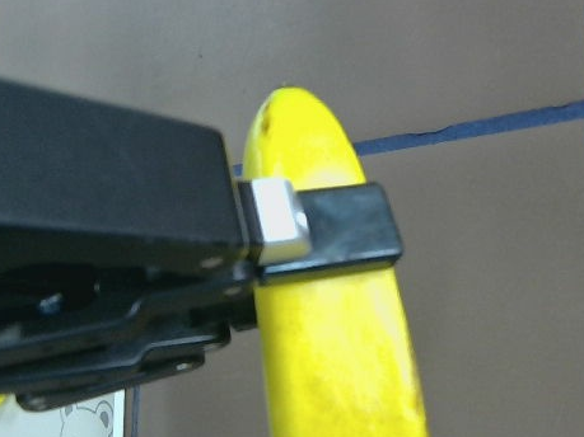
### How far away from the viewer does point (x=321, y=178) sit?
0.133 metres

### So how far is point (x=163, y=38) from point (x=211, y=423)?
0.353 metres

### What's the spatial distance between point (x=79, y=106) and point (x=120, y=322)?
0.045 metres

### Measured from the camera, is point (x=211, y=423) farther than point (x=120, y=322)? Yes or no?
Yes

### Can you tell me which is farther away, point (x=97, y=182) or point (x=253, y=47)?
Point (x=253, y=47)

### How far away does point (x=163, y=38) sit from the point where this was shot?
0.562 metres

